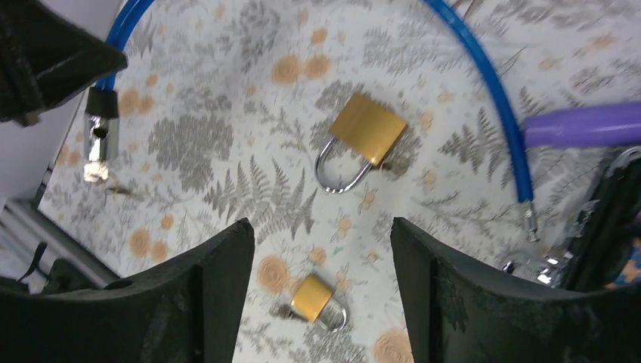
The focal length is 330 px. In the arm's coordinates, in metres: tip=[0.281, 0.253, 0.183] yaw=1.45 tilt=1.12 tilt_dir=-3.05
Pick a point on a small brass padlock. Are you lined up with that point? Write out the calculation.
Small brass padlock: at (368, 128)
Going straight down, the gripper lands at: (399, 238)
Offset right in the image ≈ -0.021 m
Offset up in the image ≈ 0.107 m
Image right, in the arm's axes = (cos(yaw), sin(yaw)) = (cos(1.45), sin(1.45)) = (0.121, 0.993)
Image up, in the arm's axes = (-sin(yaw), cos(yaw)) = (-0.993, 0.121)
Move = offset right · image right + offset up · image up = -0.021 · (0.121, 0.993) + 0.107 · (-0.993, 0.121) = (-0.109, -0.008) m
Goal = tip + move = (0.281, 0.253) + (-0.109, -0.008) = (0.172, 0.245) m
Length of the move = √((-0.109)² + (-0.008)²) = 0.109 m
Lined up (within 0.02 m)? 0.109 ≥ 0.02, so no
